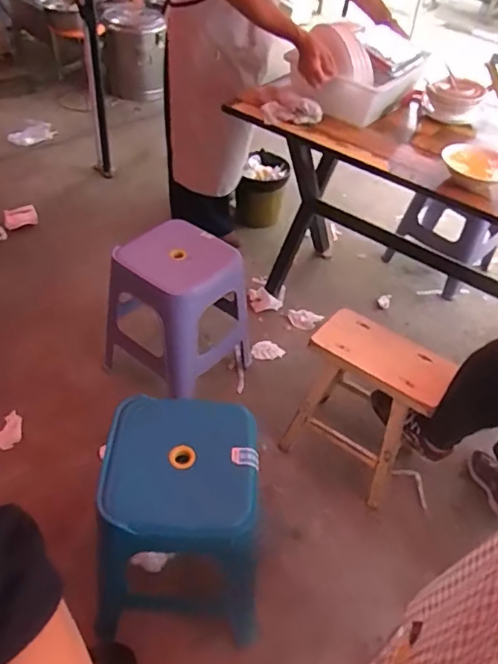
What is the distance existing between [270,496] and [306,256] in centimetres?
109.7

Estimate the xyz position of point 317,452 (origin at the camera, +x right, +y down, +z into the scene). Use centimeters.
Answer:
(19.5, 34.5, 149.2)

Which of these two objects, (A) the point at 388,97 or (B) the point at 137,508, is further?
(A) the point at 388,97

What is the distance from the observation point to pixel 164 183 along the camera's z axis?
258.4cm

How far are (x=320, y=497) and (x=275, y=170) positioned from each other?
141.1cm

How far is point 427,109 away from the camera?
5.219 feet

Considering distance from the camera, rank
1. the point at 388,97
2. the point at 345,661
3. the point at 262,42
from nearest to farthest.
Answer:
the point at 345,661 < the point at 388,97 < the point at 262,42

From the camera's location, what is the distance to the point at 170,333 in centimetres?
166.6

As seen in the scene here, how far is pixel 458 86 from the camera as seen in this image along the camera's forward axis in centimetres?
149.1

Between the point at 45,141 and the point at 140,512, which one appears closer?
the point at 140,512

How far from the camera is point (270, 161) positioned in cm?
226.7

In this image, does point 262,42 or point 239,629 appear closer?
point 239,629

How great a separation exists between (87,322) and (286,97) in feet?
3.22

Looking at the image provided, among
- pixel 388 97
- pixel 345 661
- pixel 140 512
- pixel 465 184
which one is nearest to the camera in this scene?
pixel 140 512

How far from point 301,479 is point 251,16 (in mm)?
1347

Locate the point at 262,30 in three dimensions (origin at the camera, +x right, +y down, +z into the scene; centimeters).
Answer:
(4.0, -90.0, 153.9)

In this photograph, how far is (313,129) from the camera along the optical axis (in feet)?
4.76

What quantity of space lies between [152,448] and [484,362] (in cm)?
69.7

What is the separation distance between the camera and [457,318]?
6.484ft

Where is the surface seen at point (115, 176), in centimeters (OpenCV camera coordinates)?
(-67.4, -78.4, 260.6)

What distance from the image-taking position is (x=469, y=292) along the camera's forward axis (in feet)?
6.88

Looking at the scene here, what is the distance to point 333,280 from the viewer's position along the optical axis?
2.20 meters

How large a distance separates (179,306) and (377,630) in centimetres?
101.8
